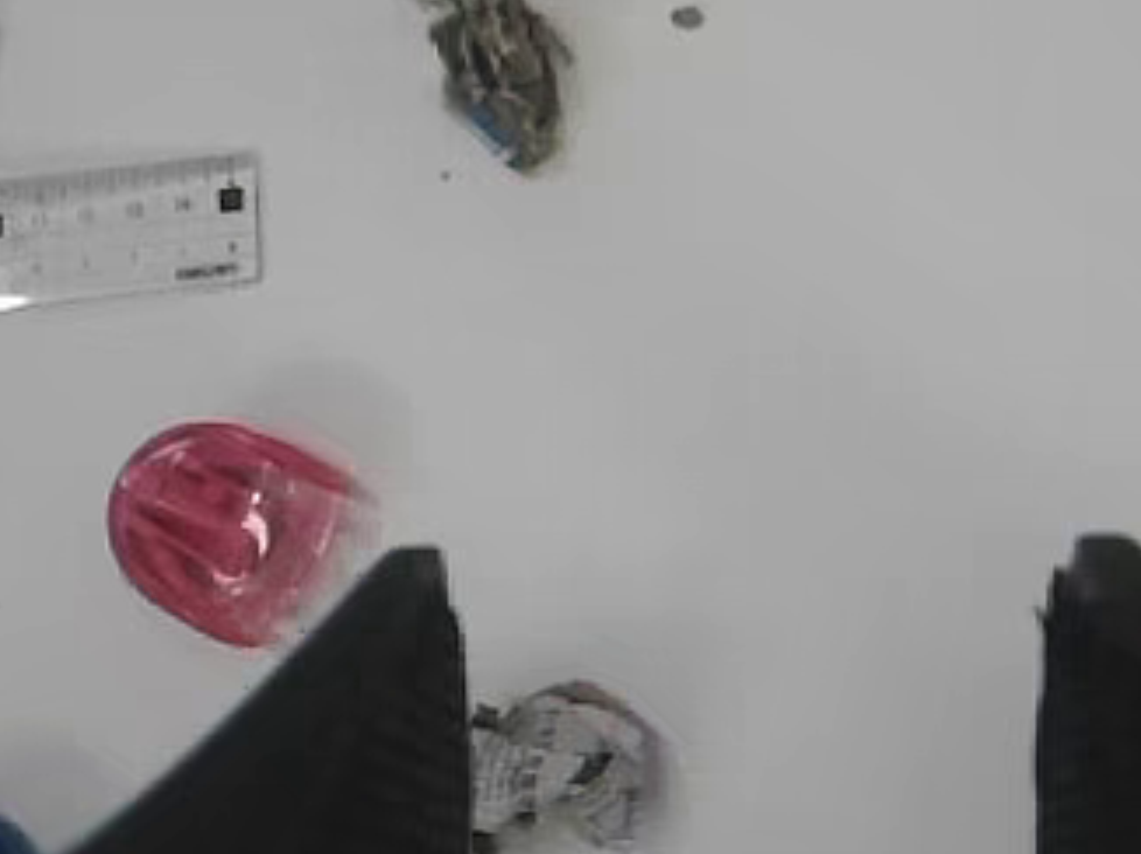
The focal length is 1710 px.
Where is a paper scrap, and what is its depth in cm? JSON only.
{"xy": [565, 764], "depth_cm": 29.0}
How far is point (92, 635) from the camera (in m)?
0.341
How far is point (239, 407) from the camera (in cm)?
35.0
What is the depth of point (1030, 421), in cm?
32.2
